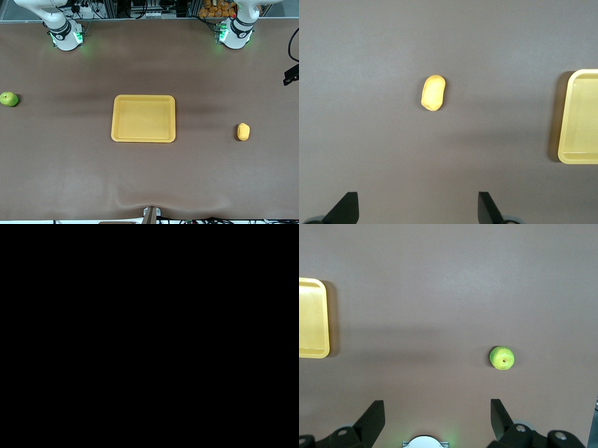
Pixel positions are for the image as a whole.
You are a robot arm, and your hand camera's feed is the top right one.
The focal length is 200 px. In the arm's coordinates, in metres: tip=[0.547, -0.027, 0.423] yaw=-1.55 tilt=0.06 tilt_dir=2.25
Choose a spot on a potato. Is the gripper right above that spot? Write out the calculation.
Potato: pixel (434, 93)
Going straight down, the gripper lands at: (434, 132)
Offset right in the image: about 0.002 m
Offset up in the image: about 0.108 m
Image right, in the arm's axes = (cos(yaw), sin(yaw)) = (cos(-1.55), sin(-1.55)) = (0.021, -1.000)
Image up, in the arm's axes = (-sin(yaw), cos(yaw)) = (1.000, 0.021)
Move = offset right * image right + offset up * image up = 0.002 * (0.021, -1.000) + 0.108 * (1.000, 0.021) = (0.108, 0.000) m
New position = tip + move = (0.547, -0.027) + (0.108, 0.000) = (0.655, -0.027) m
Length of the move = sqrt(0.108^2 + 0.000^2) = 0.108 m
Lined up (within 0.02 m)? 0.108 >= 0.02, so no
